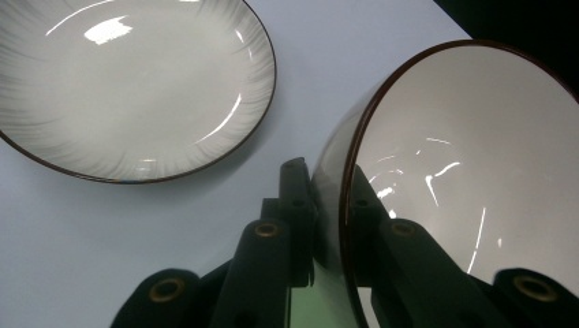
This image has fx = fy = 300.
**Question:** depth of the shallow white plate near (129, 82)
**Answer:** 211mm

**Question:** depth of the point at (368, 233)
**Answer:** 72mm

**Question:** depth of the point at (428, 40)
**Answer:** 328mm

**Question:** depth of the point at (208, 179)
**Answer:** 211mm

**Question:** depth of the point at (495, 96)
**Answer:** 101mm

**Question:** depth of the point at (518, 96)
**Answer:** 98mm

